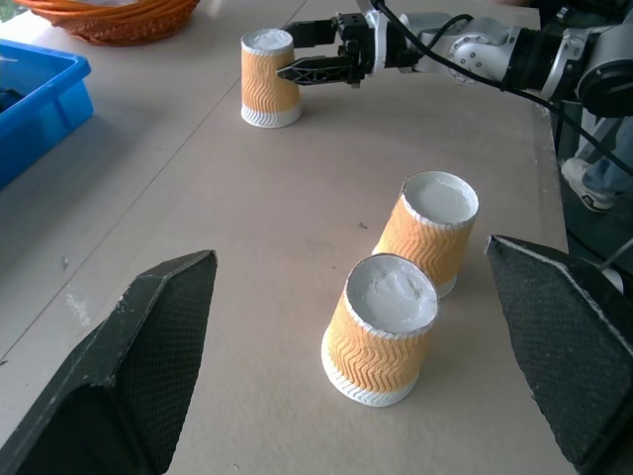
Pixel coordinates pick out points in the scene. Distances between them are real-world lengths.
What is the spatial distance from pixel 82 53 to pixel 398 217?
0.512 m

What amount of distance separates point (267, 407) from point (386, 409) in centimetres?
7.8

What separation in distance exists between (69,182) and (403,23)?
1.184 ft

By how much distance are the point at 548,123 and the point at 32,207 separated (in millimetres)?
558

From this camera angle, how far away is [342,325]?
22.5cm

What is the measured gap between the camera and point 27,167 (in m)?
0.391

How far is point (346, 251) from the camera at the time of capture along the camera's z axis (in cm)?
33.8

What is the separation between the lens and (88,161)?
1.310ft

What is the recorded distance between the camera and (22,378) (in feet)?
0.861

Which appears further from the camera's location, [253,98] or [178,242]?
[253,98]

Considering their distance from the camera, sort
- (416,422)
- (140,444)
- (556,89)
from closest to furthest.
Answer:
(140,444) → (416,422) → (556,89)

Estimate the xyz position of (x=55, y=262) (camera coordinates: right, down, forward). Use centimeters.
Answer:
(-22.0, 1.9, 32.4)

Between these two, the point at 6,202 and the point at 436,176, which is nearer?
the point at 436,176

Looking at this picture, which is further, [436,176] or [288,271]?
[288,271]

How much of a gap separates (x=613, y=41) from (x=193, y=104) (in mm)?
427

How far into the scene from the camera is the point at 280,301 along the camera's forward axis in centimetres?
30.6

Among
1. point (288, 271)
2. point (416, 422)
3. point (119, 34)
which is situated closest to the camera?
point (416, 422)

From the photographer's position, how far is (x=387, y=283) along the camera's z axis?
21.9 centimetres

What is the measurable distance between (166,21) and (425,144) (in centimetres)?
39.9

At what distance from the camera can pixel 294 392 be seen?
261 mm

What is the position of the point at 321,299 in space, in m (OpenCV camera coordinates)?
(0.003, 0.047, 0.307)

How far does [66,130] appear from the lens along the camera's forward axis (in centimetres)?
42.1

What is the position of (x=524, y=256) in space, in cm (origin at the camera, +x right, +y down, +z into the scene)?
(4.5, 0.4, 8.5)
